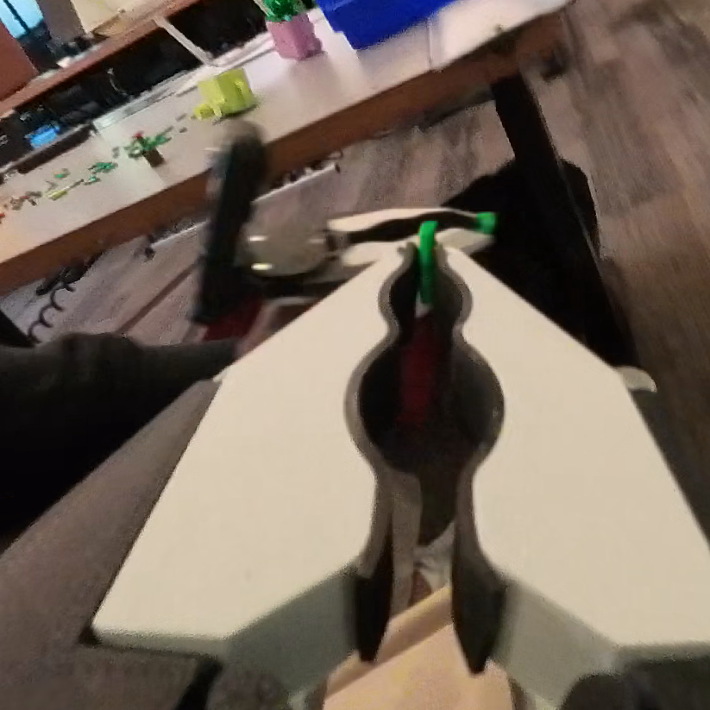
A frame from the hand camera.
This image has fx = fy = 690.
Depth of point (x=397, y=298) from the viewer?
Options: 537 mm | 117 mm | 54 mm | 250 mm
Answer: 117 mm
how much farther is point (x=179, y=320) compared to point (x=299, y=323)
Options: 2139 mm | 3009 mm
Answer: 2139 mm
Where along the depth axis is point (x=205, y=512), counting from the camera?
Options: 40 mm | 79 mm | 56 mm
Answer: 79 mm
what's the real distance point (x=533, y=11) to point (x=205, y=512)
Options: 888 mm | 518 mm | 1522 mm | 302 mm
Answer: 518 mm
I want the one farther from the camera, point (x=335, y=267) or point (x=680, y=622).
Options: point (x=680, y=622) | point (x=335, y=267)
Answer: point (x=335, y=267)
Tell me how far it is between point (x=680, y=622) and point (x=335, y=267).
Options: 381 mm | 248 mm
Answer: 381 mm
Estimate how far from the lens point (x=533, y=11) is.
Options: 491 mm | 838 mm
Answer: 491 mm
